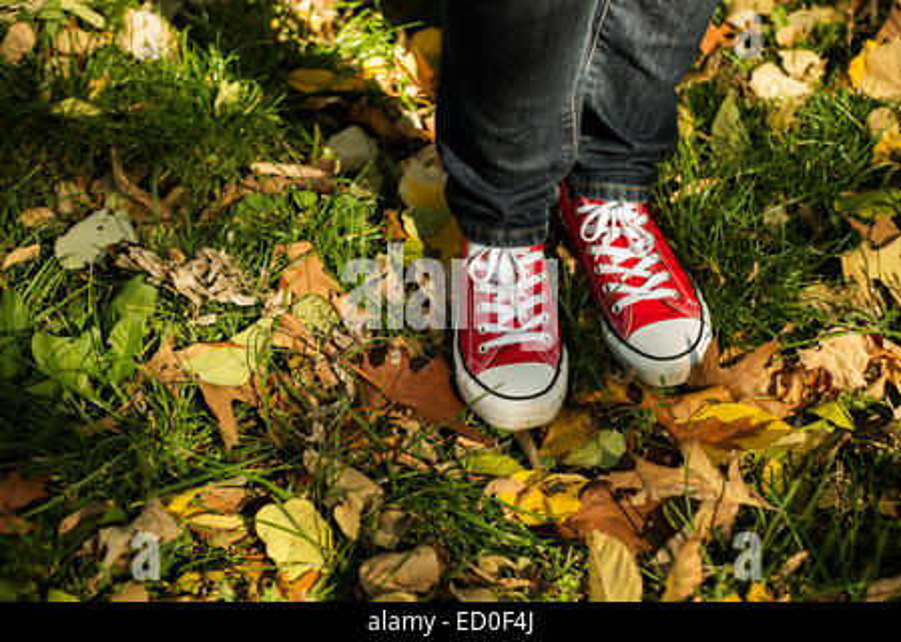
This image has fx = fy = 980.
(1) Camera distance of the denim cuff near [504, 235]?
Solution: 827 mm
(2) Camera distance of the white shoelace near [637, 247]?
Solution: 895 mm
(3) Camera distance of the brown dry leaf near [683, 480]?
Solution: 785 mm
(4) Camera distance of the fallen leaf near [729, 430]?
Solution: 805 mm
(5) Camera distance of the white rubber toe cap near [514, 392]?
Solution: 825 mm
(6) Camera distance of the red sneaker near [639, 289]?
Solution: 876 mm
